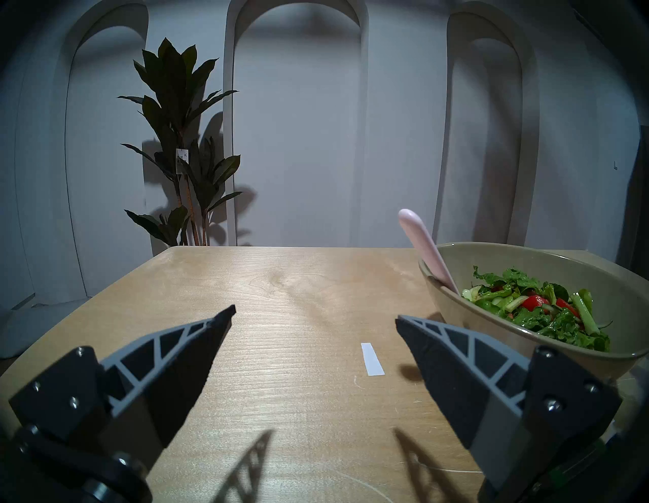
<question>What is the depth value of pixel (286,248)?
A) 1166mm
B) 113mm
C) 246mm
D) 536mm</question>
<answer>D)</answer>
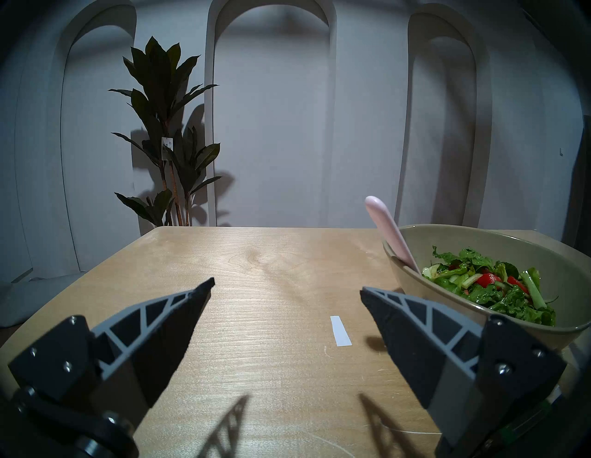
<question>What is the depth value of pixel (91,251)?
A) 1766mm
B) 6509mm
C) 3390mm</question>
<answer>A)</answer>
